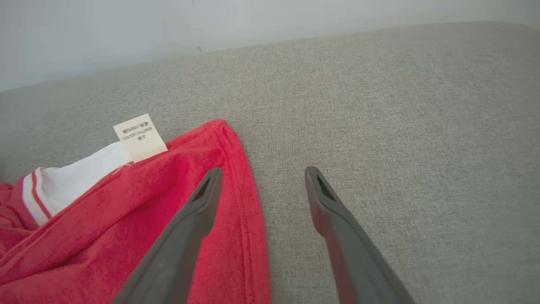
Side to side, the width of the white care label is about 2.6 cm.
